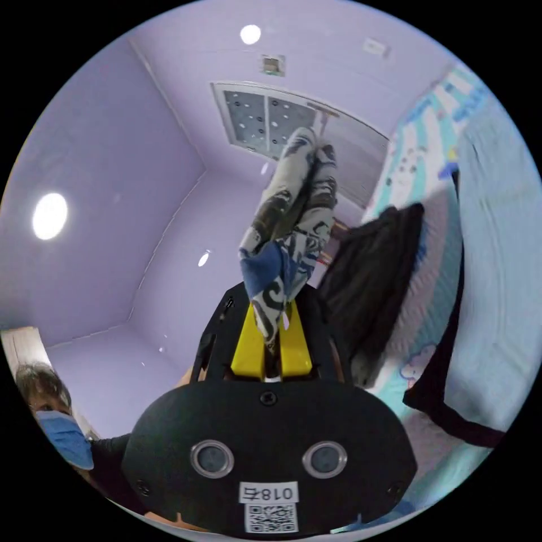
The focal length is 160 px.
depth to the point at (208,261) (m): 2.21
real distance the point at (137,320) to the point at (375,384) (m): 3.35
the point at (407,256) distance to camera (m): 0.21
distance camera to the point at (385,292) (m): 0.23
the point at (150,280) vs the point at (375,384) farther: point at (150,280)
